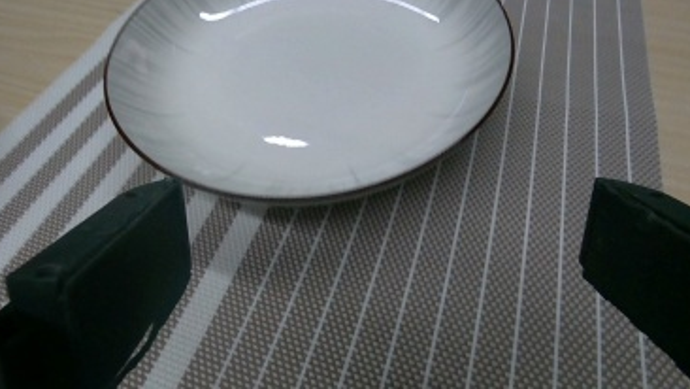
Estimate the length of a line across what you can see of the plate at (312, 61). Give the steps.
Actual size ≈ 17.3 cm
Opposite edges: (106, 68), (509, 68)
Apparent size = 509 − 106 = 403 px
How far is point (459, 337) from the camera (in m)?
0.137
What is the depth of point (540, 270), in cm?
14.9
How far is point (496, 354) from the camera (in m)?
0.134
